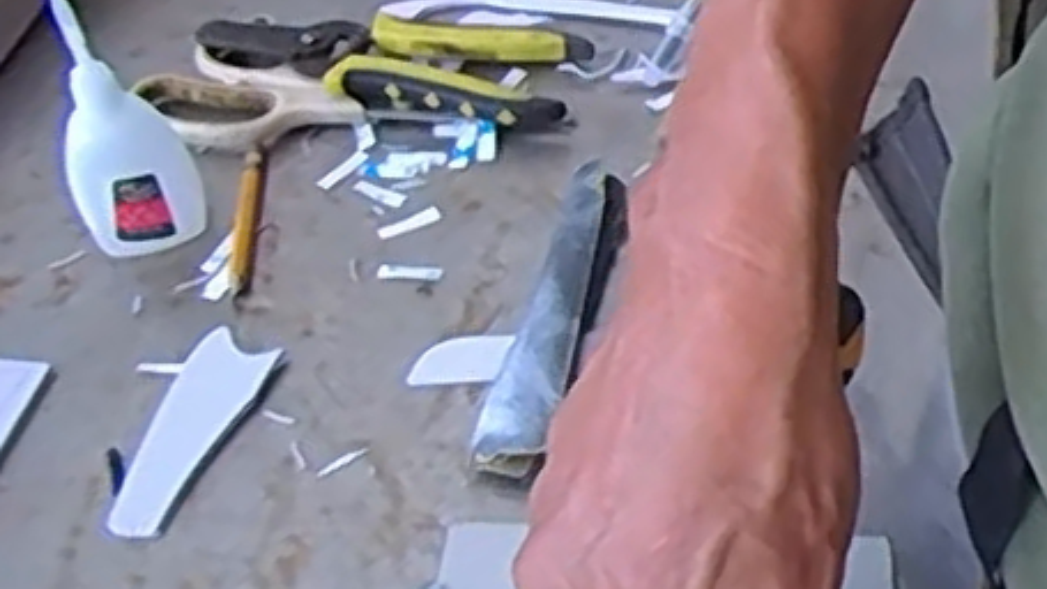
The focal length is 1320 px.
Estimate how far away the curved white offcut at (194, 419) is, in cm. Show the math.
Edge pixels: (233, 337), (114, 535)
Physical size across the view ≈ 7.9 cm
Size in the image = √((233 − 114)² + (535 − 337)²) = 231 px
Distance = focal length × physical size / size in the image = 1320 × 7.9 / 231 = 45.1 cm
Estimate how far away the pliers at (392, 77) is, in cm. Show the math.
Edge pixels: (199, 53), (564, 103)
Physical size across the view ≈ 16.4 cm
Size in the image = √((564 − 199)² + (103 − 53)²) = 368 px
Distance = focal length × physical size / size in the image = 1320 × 16.4 / 368 = 58.8 cm
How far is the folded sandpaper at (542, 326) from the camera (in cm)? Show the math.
Edge pixels: (608, 172), (493, 473)
Physical size across the view ≈ 11.5 cm
Size in the image = √((608 − 493)² + (473 − 172)²) = 322 px
Distance = focal length × physical size / size in the image = 1320 × 11.5 / 322 = 47.1 cm
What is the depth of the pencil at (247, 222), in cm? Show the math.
Edge pixels: (257, 147), (235, 297)
Physical size across the view ≈ 6.0 cm
Size in the image = √((257 − 235)² + (297 − 147)²) = 152 px
Distance = focal length × physical size / size in the image = 1320 × 6.0 / 152 = 52.1 cm
